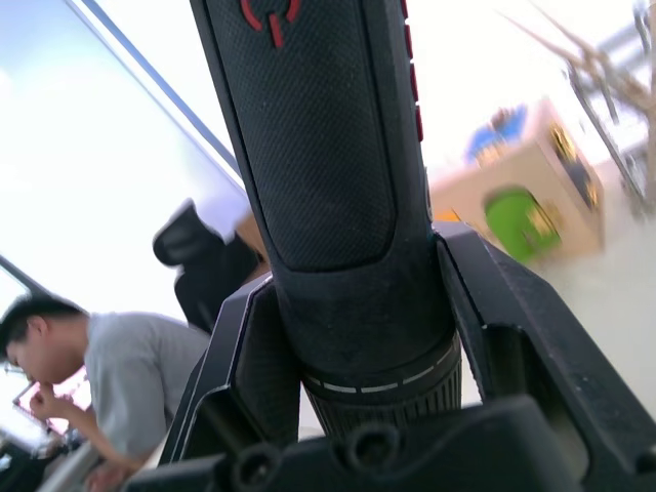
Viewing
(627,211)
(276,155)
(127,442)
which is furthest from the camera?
(127,442)

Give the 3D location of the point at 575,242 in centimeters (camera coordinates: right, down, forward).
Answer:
(23.4, -0.1, 37.7)

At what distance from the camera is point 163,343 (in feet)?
3.280

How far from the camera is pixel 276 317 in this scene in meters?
0.081

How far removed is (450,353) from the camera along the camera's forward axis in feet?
0.265

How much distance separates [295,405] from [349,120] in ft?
0.170

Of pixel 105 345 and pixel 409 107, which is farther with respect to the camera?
pixel 105 345

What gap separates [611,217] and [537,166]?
91 millimetres

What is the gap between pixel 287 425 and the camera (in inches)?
2.74

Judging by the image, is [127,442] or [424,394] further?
[127,442]

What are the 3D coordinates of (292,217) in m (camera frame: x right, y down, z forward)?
(-0.006, -0.004, 0.066)

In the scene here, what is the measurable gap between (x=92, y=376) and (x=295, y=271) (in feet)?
3.591

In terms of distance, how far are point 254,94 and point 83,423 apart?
4.018ft

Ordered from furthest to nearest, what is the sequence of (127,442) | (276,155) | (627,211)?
(127,442) → (627,211) → (276,155)

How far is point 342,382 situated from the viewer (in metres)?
0.078

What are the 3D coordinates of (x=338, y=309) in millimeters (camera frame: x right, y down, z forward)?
(2, 12, 71)

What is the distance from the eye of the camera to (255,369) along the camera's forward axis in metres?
0.067

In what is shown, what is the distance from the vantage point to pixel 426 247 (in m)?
0.072

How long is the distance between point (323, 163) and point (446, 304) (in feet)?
0.122

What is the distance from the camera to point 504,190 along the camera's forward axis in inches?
14.71

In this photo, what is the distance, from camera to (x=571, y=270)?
387mm

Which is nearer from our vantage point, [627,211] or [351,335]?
[351,335]

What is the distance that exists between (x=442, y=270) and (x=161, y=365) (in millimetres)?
1040
